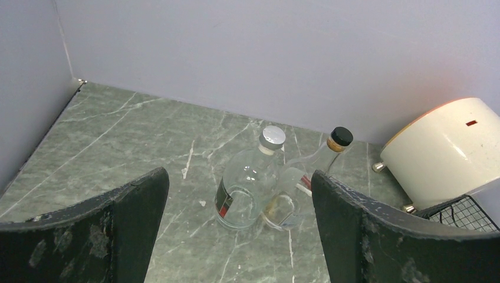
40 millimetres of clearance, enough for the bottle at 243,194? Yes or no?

no

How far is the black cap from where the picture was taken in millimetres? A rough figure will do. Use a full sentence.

The camera sees the black cap at a depth of 342 millimetres.

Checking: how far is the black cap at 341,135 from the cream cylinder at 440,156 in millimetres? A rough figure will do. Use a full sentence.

Going straight from the black cap at 341,135 to the cream cylinder at 440,156 covers 313 millimetres.

